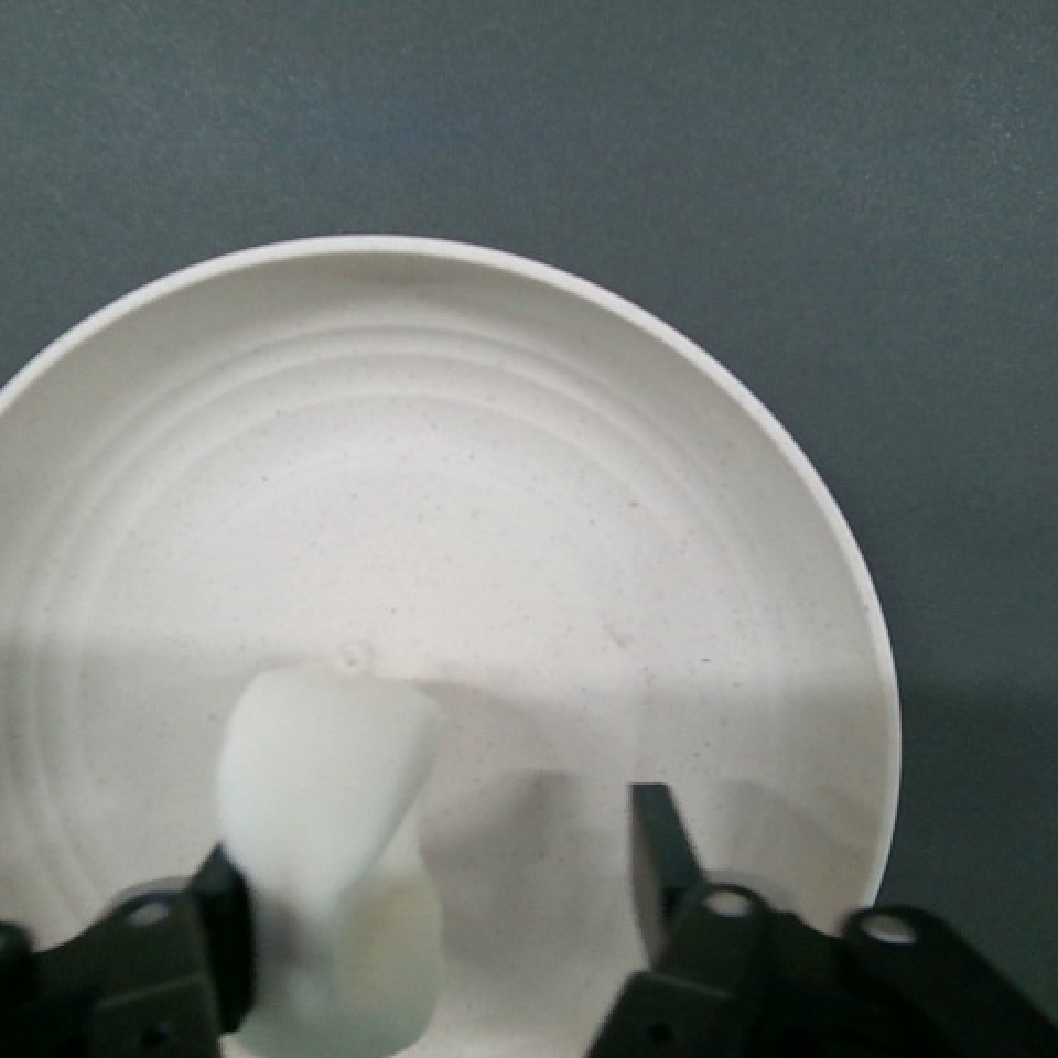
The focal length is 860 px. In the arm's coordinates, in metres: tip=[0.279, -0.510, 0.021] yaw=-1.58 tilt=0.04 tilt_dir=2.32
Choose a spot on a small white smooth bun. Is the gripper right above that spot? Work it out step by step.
Small white smooth bun: pixel (325, 847)
Spot straight below the gripper: (475, 804)
Error right in the image ≈ -0.017 m
Error up in the image ≈ 0.020 m, after correcting for the viewing angle (in raw pixels, the point is below the landing spot)
Image right, in the arm's axes = (cos(yaw), sin(yaw)) = (cos(-1.58), sin(-1.58)) = (-0.009, -1.000)
Image up, in the arm's axes = (-sin(yaw), cos(yaw)) = (1.000, -0.009)
Move = error right × image right + error up × image up = -0.017 × (-0.009, -1.000) + 0.020 × (1.000, -0.009) = (0.020, 0.017) m
Goal = tip + move = (0.279, -0.510) + (0.020, 0.017) = (0.299, -0.493) m
Length of the move = √(0.020² + 0.017²) = 0.026 m
Lined up (within 0.02 m)? 0.026 ≥ 0.02, so no
